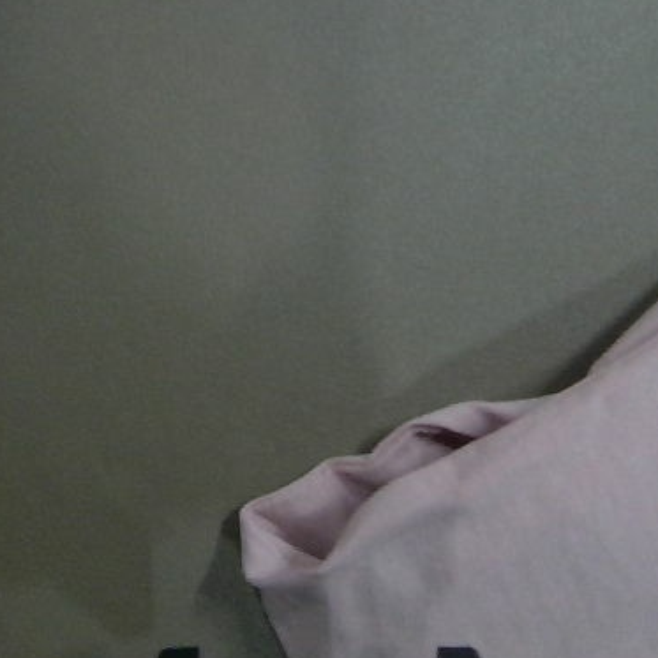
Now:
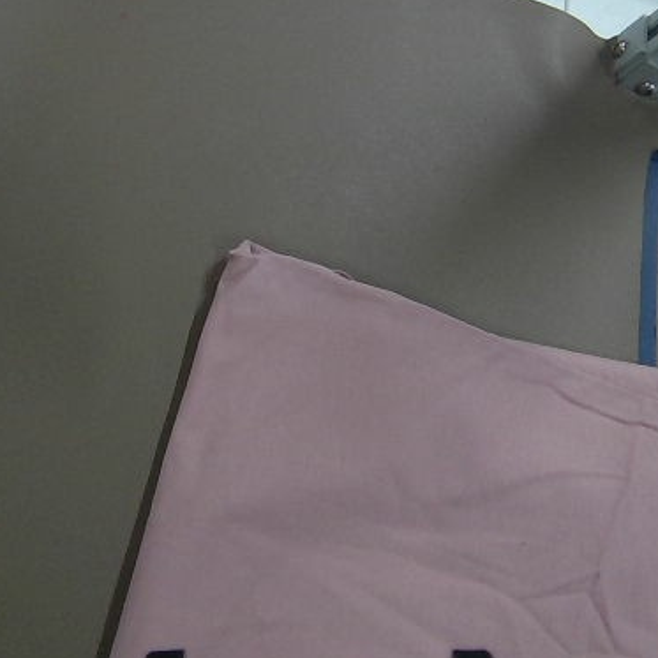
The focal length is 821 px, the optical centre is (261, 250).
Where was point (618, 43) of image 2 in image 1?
out of view
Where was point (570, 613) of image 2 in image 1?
out of view
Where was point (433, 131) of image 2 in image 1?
out of view
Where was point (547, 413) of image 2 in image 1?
out of view
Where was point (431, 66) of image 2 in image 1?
out of view
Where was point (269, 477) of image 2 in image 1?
out of view
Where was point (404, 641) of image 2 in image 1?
out of view
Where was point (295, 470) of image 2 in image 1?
out of view
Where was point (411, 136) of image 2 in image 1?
out of view
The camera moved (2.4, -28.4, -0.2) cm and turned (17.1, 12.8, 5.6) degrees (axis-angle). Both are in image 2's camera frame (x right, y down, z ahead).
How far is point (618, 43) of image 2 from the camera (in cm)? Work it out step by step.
Same point in image 1: out of view, so can't triangulate
Depth by eye ≈ 44.0 cm
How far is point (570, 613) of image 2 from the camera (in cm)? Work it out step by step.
Same point in image 1: out of view, so can't triangulate
Depth by eye ≈ 32.3 cm
